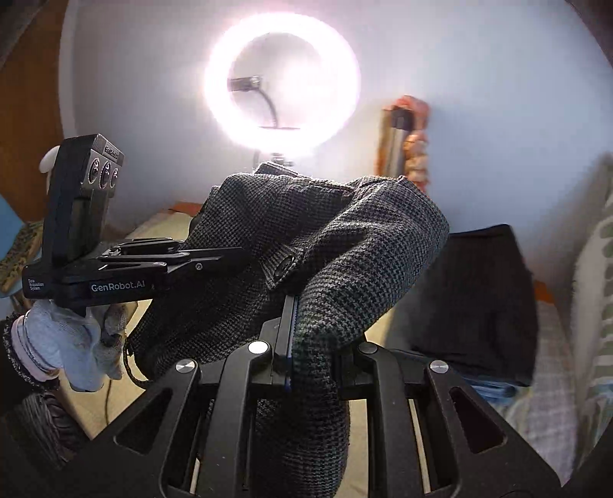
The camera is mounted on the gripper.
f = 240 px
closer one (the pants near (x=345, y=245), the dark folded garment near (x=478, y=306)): the pants
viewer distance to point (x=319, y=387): 7.6 centimeters
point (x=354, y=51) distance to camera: 31.4 centimeters
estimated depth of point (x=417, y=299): 32.2 centimeters
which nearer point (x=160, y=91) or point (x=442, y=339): point (x=442, y=339)
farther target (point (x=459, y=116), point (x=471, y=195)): point (x=471, y=195)
